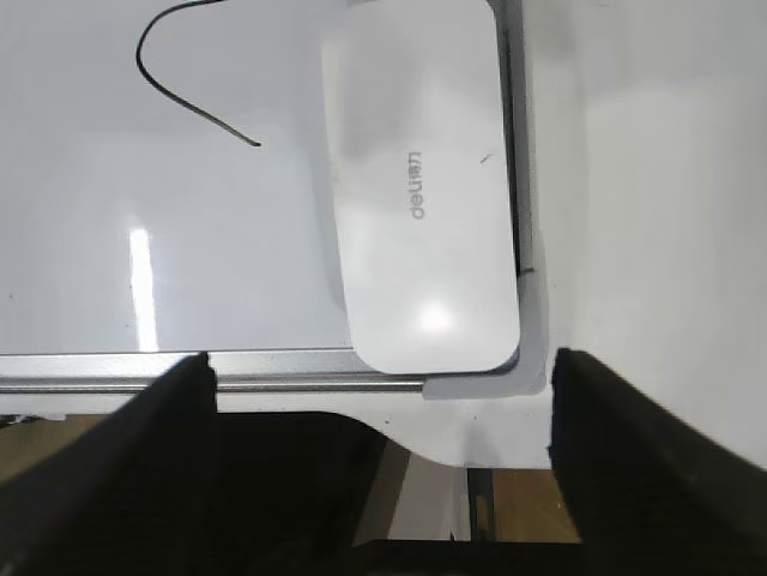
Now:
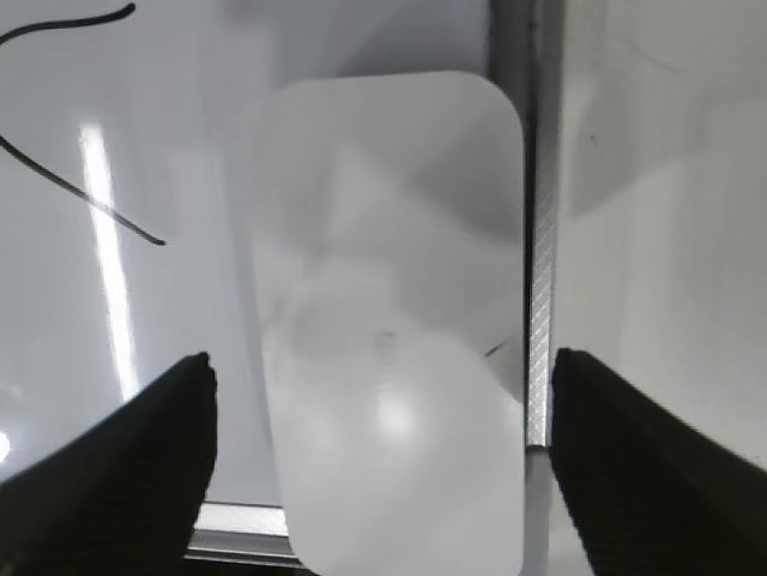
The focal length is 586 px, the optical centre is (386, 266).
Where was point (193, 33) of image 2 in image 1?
out of view
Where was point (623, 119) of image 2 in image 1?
[567, 22]
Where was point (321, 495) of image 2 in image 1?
[375, 287]
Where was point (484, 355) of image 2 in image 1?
[480, 162]
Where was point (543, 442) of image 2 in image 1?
[532, 265]
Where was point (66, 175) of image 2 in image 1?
[193, 102]
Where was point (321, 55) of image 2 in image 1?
[364, 1]
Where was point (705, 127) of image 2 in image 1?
[623, 22]
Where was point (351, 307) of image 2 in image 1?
[390, 139]
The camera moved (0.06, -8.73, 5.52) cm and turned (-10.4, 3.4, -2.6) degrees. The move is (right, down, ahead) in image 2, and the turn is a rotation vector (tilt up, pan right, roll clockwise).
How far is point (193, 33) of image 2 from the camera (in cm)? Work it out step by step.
Same point in image 1: out of view, so can't triangulate
Depth by eye ~ 14.9 cm
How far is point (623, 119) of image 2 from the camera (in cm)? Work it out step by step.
Same point in image 1: (567, 22)
Lens distortion: small
Corrected for the turn = (567, 22) rotated by (10.4, -3.4, 2.6) degrees = (559, -100)
Parallax in y = -100 - 119 = -219 px
Pixels from centre = -100 - 266 = -366 px
Depth = (focal length * move down - pixels from centre * move ahead) / parallax = (586 * (-8.73) - (-366) * 5.52) / (-219) = (-5115.78 - (-2020.32)) / (-219) = -3095.46 / (-219) = 14.1 cm
